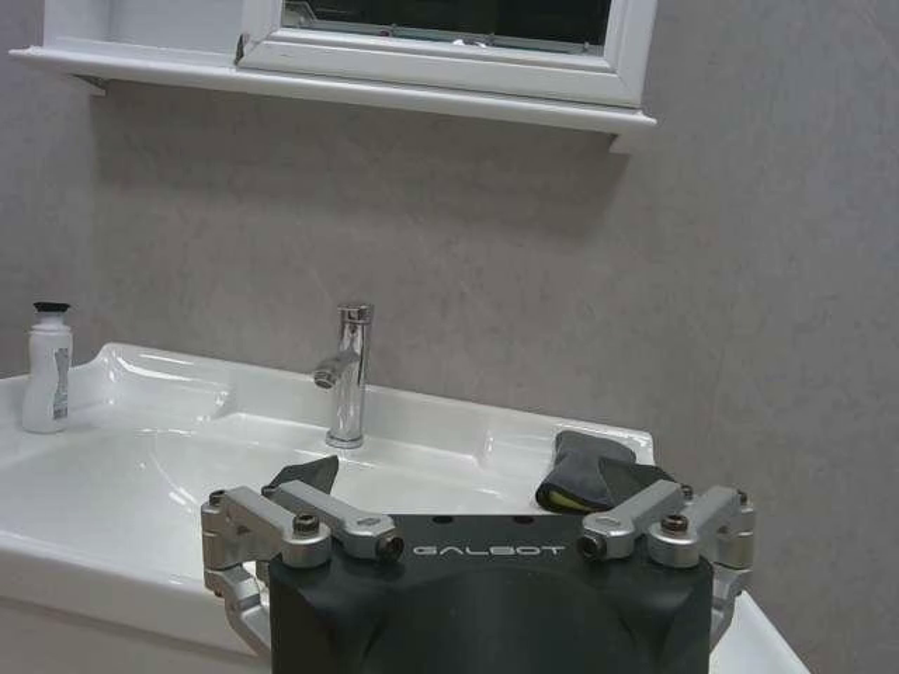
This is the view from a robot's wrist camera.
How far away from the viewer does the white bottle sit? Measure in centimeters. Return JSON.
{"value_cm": 60.9}
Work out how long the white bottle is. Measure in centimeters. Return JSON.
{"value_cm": 14.4}
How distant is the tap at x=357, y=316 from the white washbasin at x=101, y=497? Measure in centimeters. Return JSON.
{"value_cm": 34.5}
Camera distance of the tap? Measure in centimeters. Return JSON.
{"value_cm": 68.3}
